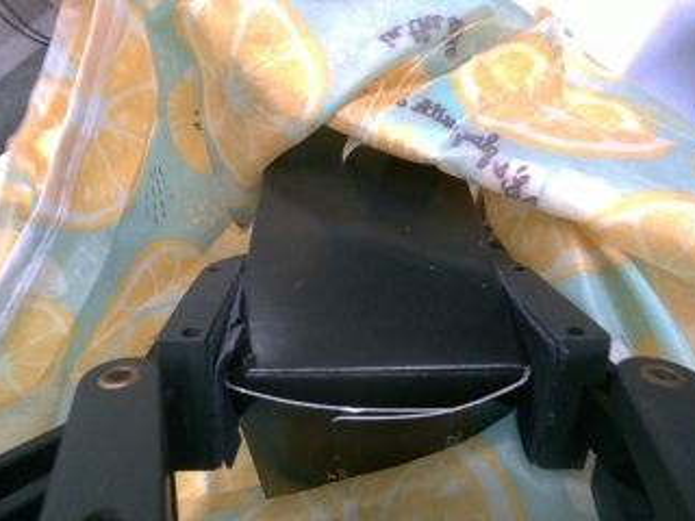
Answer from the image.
(1) Depth estimate for the fabric folds @ (552, 131), please. (Unit: centimetres)
Solution: about 10.4 cm
(2) Between the stiff black panel @ (368, 283) and the spot at pixel (426, 81), what's the distance in centimetres?
Solution: about 6.0 cm
(3) Less than 80 cm between the lens and the spot at pixel (14, 92)? (Y/N)
Solution: N
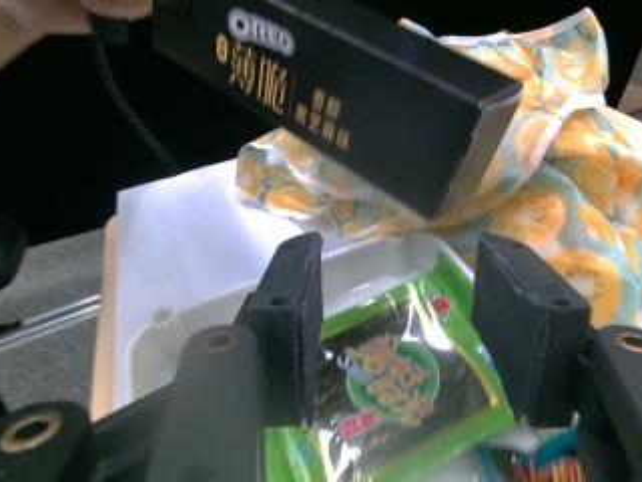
(4) Depth estimate for the spot at pixel (340, 422), please. (Unit: centimetres)
Solution: about 21.9 cm
(5) Between the green seaweed packet @ (392, 386) and the spot at pixel (576, 189), what's the distance in centimetres?
Solution: about 17.0 cm
(6) Less than 10 cm between the lens and the green seaweed packet @ (392, 386)? (Y/N)
Solution: N
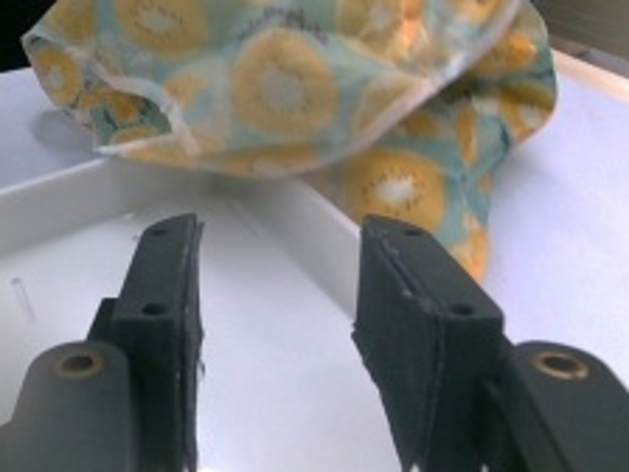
(7) Depth estimate for the tray @ (54, 228), please. (Unit: centimetres)
Solution: about 29.9 cm
(8) Between the tray @ (54, 228) and the spot at pixel (532, 127), what's the distance in centimetres?
Solution: about 25.3 cm
(9) Less than 70 cm between the lens and the spot at pixel (296, 310)? (Y/N)
Solution: Y
